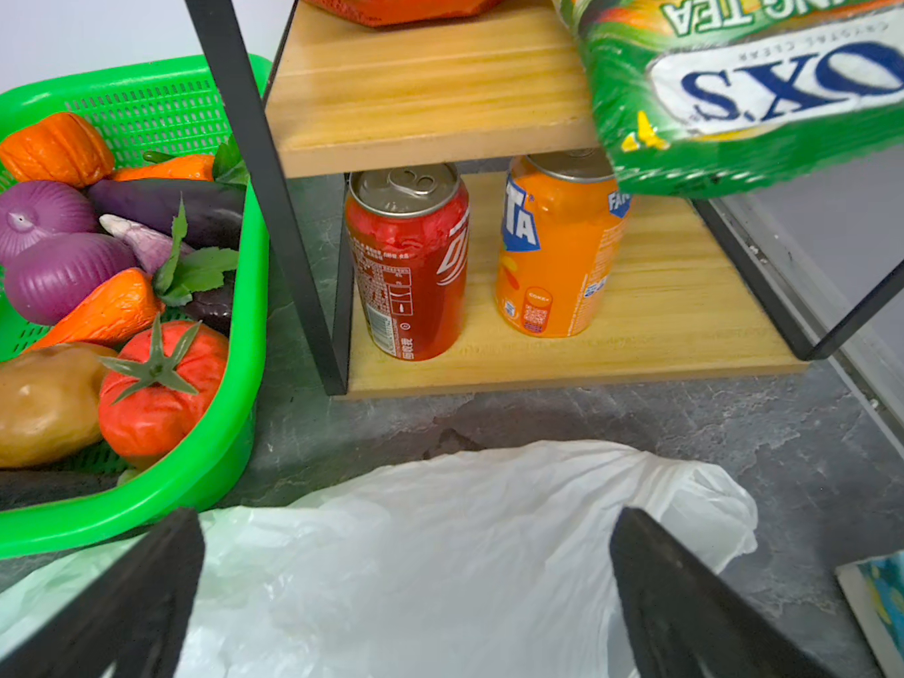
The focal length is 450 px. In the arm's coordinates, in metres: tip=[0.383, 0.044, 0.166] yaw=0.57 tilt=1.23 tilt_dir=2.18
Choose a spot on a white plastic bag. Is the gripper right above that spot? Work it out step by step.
White plastic bag: pixel (416, 586)
Spot straight below the gripper: (427, 612)
Offset right in the picture ≈ -0.003 m
Offset up in the picture ≈ 0.008 m
Picture right, in the arm's axes = (cos(yaw), sin(yaw)) = (cos(0.57), sin(0.57)) = (0.842, 0.540)
Picture up, in the arm's axes = (-sin(yaw), cos(yaw)) = (-0.540, 0.842)
Move = offset right × picture right + offset up × picture up = -0.003 × (0.842, 0.540) + 0.008 × (-0.540, 0.842) = (-0.007, 0.005) m
Goal = tip + move = (0.383, 0.044) + (-0.007, 0.005) = (0.376, 0.049) m
Distance to move = √((-0.007)² + 0.005²) = 0.009 m
Lined up (within 0.02 m)? 0.009 < 0.02, so yes
